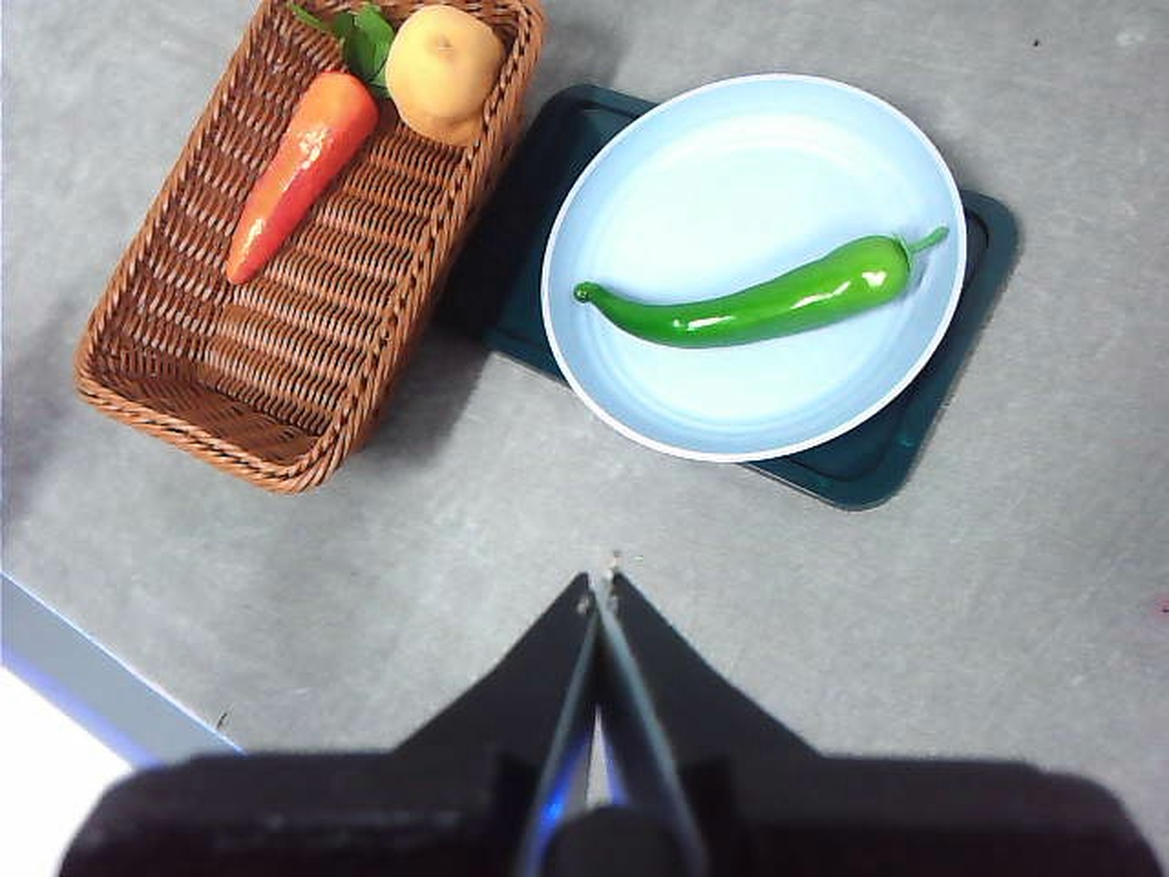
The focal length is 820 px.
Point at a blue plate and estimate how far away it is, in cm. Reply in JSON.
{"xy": [749, 174], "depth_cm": 42.4}
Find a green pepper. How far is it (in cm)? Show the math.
Position in the image: (863, 274)
Edges: (610, 321), (911, 273)
Apparent size = √((911 − 610)² + (321 − 273)²) = 305 px
Physical size ≈ 14.0 cm
Distance from the camera = focal length × physical size ÷ apparent size = 820 × 14.0 ÷ 305 = 37.6 cm
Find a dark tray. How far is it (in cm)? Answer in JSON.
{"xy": [853, 470], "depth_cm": 37.4}
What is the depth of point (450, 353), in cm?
46.0
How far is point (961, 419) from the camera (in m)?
0.37
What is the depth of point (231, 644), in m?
0.45
